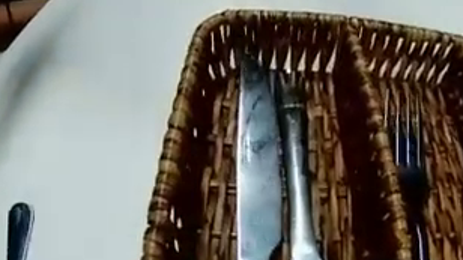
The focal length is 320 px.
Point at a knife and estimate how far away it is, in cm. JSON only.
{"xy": [259, 140], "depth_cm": 15.4}
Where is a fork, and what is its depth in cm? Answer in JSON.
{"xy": [405, 130], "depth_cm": 17.3}
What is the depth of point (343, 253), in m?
0.135
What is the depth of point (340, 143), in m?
0.170
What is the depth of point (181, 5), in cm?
27.5
